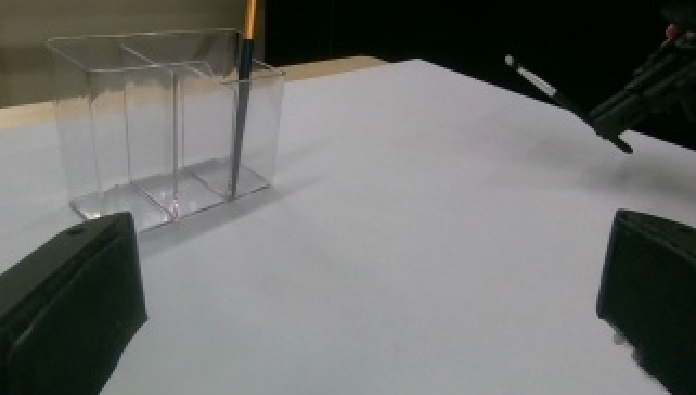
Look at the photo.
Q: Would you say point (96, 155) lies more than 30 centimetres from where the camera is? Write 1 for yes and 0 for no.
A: 0
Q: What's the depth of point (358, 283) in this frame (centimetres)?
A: About 27.5 centimetres.
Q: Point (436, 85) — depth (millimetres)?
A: Depth: 659 millimetres.
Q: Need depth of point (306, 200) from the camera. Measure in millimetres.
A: About 344 millimetres from the camera.
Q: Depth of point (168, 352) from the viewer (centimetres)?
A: That's 20.9 centimetres.
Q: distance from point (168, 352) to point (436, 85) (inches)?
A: It's about 21.4 inches.
